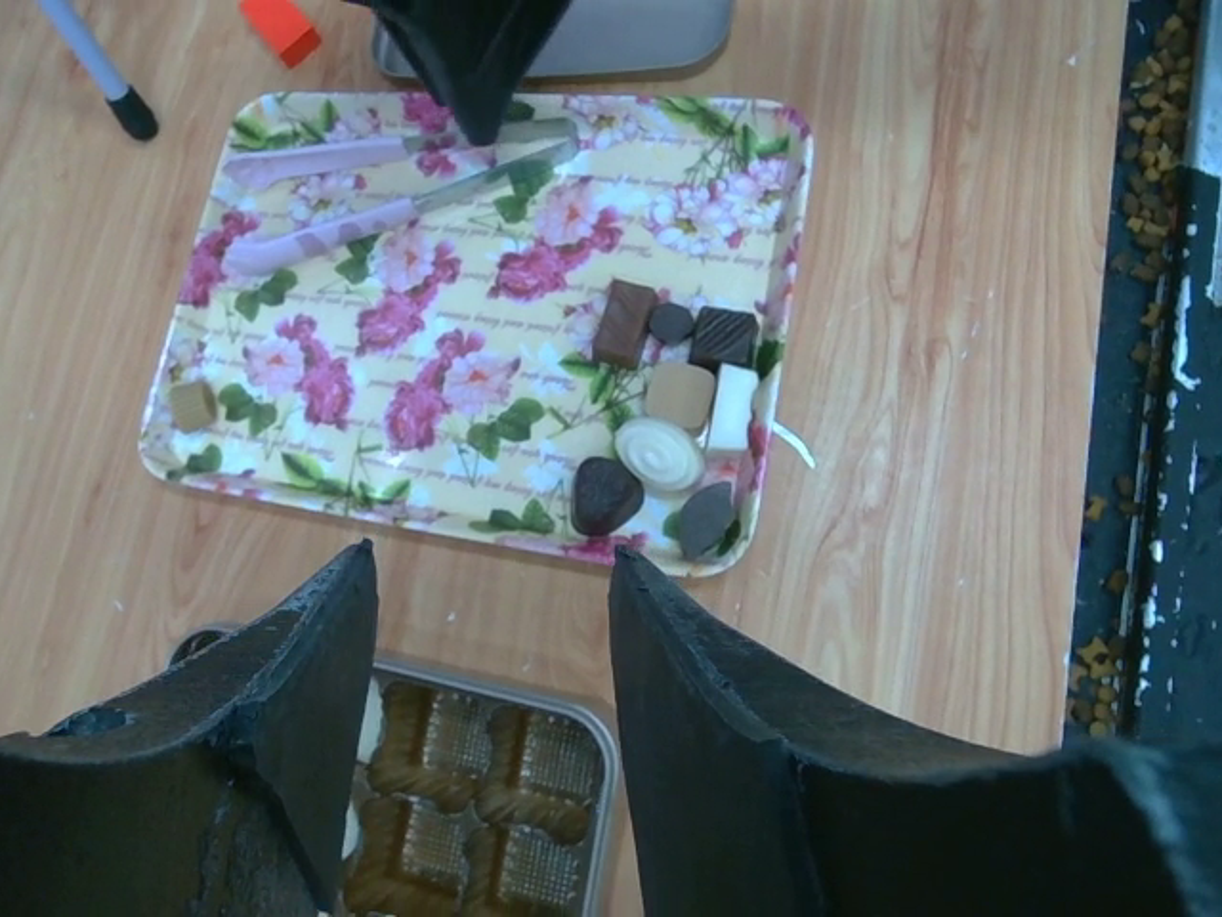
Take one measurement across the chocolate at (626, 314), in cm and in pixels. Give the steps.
Physical span ~ 3.7 cm
Opposite edges: (612, 364), (636, 285)
Span in pixels = sqrt((636 - 612)**2 + (364 - 285)**2) = 83 px
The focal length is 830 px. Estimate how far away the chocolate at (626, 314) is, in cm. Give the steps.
Distance = focal length * physical span / span in pixels = 830 * 3.7 / 83 = 37.0 cm
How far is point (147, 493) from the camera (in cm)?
42.0
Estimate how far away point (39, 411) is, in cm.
45.1
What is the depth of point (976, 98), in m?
0.354
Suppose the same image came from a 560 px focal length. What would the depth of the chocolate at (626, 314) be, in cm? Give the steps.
Distance = focal length * physical span / span in pixels = 560 * 3.7 / 83 = 25.0 cm
